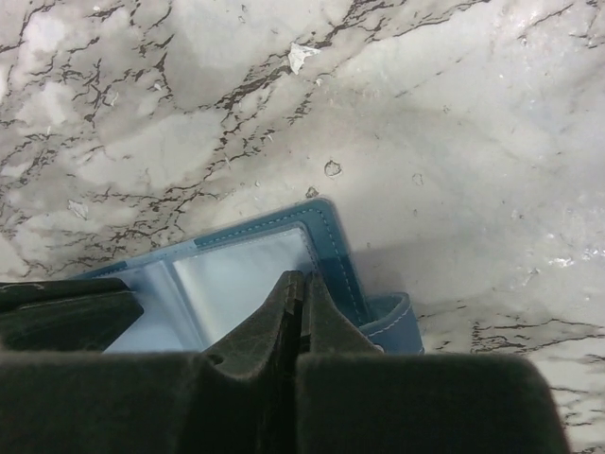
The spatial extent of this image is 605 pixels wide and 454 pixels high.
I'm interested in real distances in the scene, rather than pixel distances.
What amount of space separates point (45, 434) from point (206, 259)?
139mm

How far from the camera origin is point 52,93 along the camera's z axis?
6.73 inches

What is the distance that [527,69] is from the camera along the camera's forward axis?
0.362ft

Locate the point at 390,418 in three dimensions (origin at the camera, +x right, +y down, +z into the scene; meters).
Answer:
(0.007, 0.014, 0.030)

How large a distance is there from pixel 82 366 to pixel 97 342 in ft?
0.492

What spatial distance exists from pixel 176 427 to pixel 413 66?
0.117 meters

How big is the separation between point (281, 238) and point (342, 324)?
64 mm

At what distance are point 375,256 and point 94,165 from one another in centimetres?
12.3

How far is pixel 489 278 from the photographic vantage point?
13.2 cm

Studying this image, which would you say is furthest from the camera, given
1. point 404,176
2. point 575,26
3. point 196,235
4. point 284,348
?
point 196,235

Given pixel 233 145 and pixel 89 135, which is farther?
pixel 89 135

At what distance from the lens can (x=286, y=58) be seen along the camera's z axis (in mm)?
133

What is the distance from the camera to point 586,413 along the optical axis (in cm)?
13.4

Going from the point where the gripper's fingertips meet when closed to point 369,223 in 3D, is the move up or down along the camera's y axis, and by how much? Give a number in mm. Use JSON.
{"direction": "up", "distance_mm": 21}

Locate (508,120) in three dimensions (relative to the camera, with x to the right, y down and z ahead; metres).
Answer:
(0.060, -0.031, 0.116)

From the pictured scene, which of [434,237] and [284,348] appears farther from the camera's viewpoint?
[434,237]

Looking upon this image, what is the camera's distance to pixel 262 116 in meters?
0.142

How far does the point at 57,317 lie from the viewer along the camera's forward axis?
146mm

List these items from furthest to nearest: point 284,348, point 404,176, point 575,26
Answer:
point 404,176
point 575,26
point 284,348

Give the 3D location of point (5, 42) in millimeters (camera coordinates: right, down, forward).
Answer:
(-121, -75, 171)

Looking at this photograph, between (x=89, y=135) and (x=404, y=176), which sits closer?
(x=404, y=176)

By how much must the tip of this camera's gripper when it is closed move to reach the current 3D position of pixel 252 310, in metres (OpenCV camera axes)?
(-0.021, 0.014, 0.019)

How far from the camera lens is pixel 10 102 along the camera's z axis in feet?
0.592

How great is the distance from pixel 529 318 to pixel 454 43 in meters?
0.090

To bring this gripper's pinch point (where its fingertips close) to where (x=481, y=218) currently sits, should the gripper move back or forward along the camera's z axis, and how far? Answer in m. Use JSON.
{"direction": "back", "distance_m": 0.022}

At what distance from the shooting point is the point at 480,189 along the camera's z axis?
124 mm

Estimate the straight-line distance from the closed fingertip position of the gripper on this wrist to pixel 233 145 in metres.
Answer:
0.056
